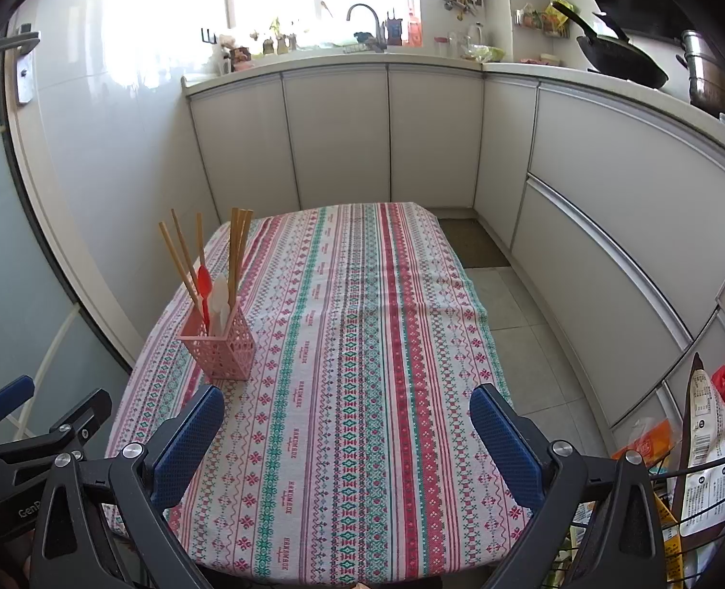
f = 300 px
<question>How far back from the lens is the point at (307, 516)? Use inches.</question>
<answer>The camera is 10.0 inches from the point at (307, 516).</answer>
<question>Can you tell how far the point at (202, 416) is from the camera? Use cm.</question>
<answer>Roughly 8.9 centimetres from the viewpoint.</answer>
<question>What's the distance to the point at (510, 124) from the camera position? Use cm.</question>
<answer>82.4 centimetres, roughly.</answer>
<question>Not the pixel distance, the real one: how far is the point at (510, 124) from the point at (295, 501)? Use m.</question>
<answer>1.177 metres</answer>
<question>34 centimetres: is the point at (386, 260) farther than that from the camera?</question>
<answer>Yes</answer>
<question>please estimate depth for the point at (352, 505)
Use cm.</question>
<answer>Roughly 26.8 centimetres.</answer>
